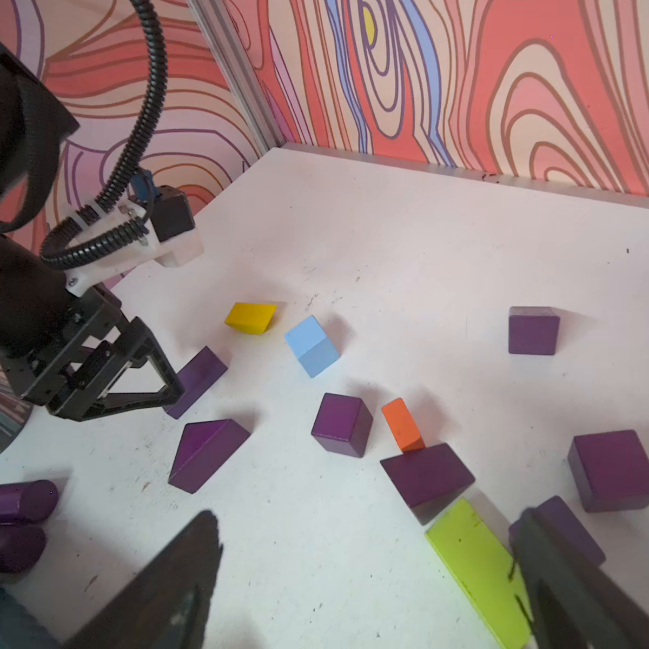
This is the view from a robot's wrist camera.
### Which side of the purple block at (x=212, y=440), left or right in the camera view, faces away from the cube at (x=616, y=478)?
Left.

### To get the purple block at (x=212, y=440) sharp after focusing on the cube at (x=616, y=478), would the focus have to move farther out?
Yes.

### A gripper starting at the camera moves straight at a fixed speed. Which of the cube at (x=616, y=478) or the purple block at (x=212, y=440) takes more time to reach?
The purple block.

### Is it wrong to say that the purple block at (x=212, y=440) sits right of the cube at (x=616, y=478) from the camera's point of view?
Yes.

